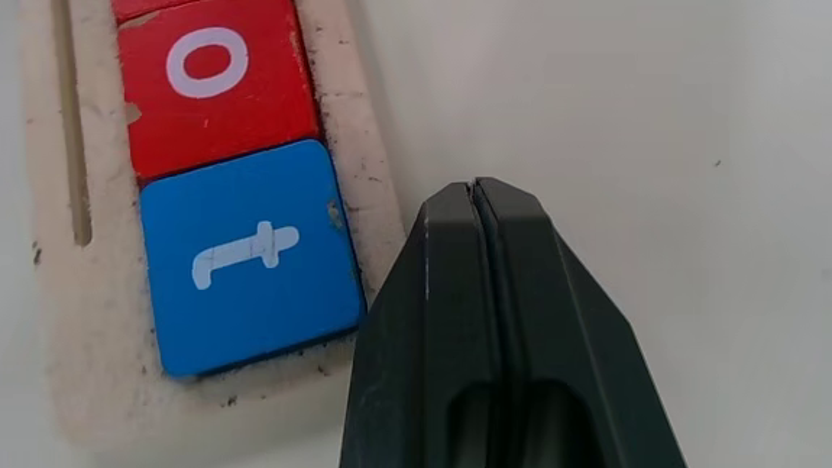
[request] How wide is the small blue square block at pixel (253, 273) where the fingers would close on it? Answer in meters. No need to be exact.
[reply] 0.03 m
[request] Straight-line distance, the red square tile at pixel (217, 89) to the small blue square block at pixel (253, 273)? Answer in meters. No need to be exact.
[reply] 0.03 m
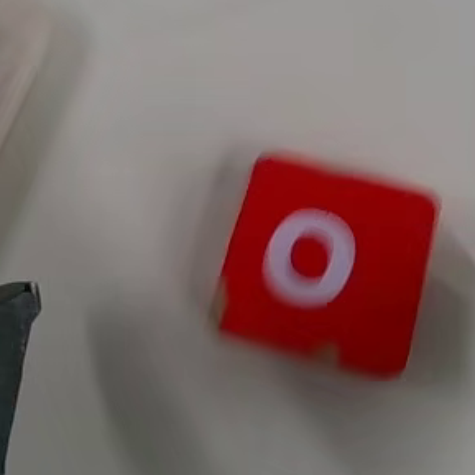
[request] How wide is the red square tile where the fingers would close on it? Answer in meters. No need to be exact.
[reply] 0.04 m
